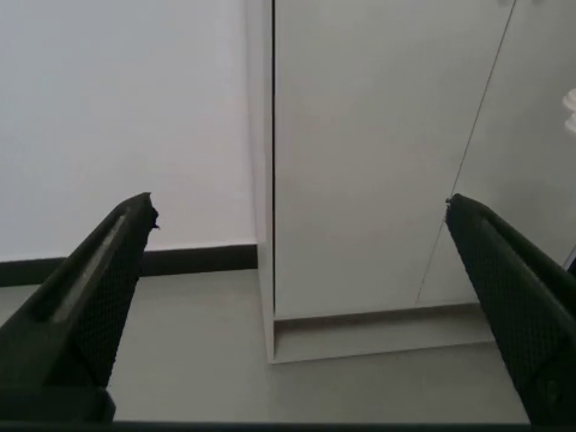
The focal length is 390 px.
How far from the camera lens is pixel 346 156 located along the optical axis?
0.517 m

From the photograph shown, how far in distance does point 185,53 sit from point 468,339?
2.603 ft

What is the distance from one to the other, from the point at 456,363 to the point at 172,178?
690mm

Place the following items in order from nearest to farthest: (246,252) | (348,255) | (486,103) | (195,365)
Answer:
(486,103), (348,255), (195,365), (246,252)

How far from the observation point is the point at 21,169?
0.739 meters

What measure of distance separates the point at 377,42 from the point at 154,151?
1.619 feet

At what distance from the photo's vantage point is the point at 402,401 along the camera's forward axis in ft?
2.394

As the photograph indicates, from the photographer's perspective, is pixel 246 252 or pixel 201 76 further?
pixel 246 252

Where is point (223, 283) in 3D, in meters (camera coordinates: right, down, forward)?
(-0.153, 0.158, 0.907)

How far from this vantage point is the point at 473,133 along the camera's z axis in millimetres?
530

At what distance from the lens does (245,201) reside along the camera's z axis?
2.792 feet

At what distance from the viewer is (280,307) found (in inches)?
26.33

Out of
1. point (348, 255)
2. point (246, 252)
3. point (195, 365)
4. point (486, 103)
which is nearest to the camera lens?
point (486, 103)

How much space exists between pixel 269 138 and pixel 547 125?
379 mm

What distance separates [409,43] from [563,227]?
0.435 metres

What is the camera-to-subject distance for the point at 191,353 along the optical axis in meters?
0.779

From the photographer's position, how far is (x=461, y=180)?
1.880 feet

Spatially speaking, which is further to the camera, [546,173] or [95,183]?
[95,183]

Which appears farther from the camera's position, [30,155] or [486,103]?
[30,155]

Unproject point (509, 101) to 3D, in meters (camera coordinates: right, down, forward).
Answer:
(0.282, -0.147, 0.511)

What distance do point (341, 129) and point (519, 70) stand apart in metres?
0.227

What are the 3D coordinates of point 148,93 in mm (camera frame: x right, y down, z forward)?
(-257, -225, 703)

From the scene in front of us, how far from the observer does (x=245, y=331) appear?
820 mm
